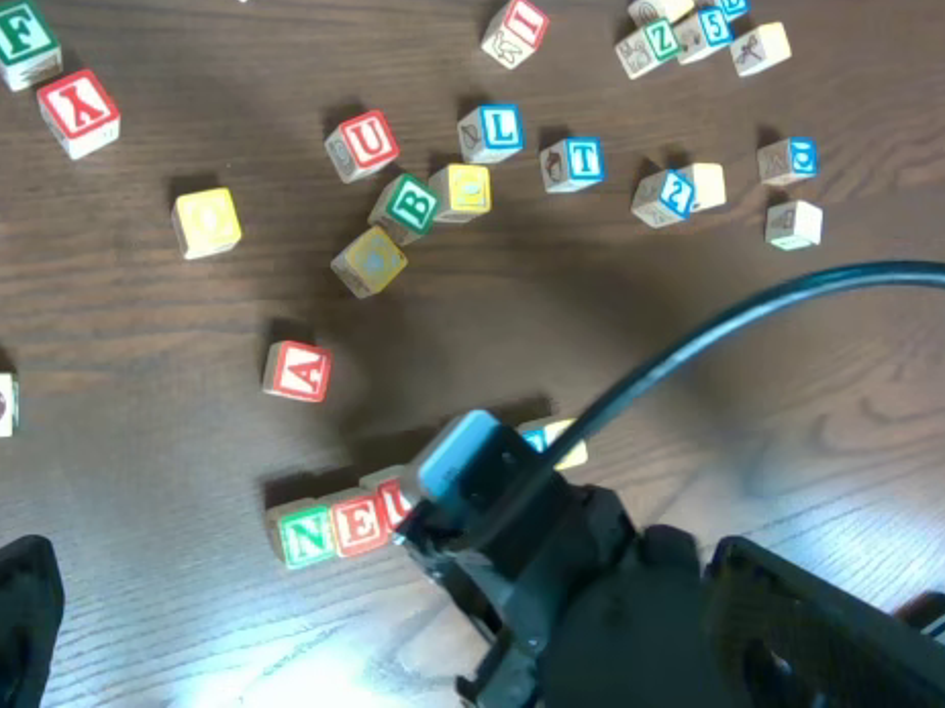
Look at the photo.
Which side of the blue-faced cube at [490, 135] is the inner side, facing the yellow cube at [205, 221], in the image, right or left?
=> left
Name the side of the blue-faced cube at [490, 135] where the yellow cube at [205, 221] is, left or right.
=> left
